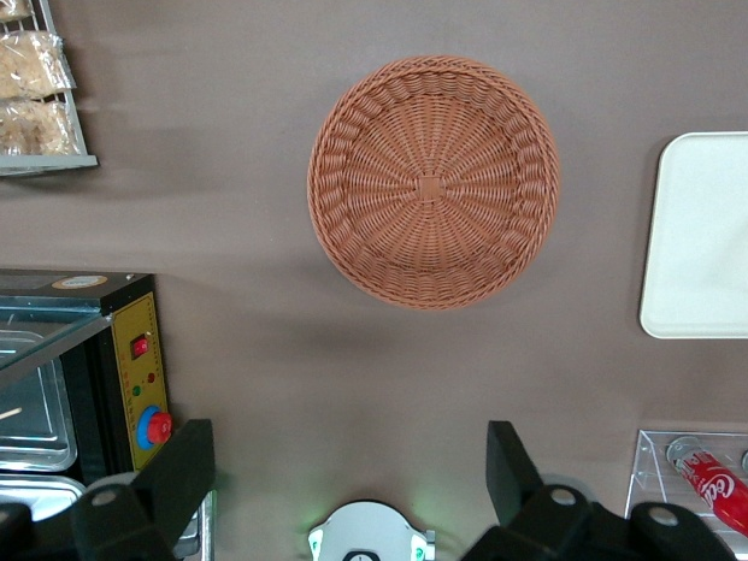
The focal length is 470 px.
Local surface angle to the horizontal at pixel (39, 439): 3 degrees
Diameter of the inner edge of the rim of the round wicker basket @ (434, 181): 273 mm
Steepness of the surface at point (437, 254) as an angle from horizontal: 5 degrees
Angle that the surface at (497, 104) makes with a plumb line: 29 degrees
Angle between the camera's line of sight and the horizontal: 74 degrees
